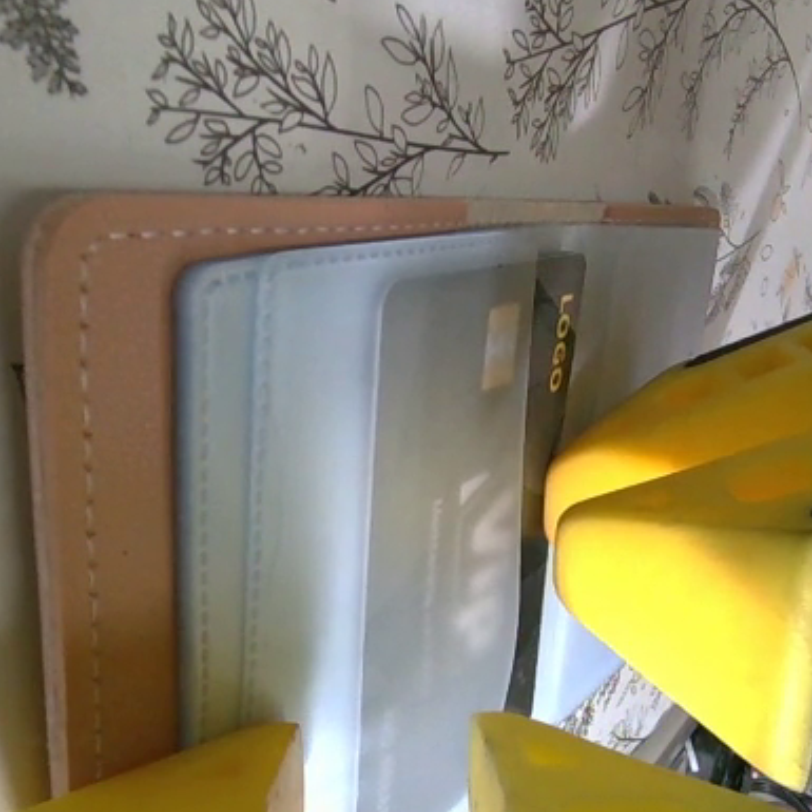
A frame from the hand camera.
Question: Is the pale card at 450,583 less than 0.059 m away from the gripper tips or not? Yes or no?
Answer: Yes

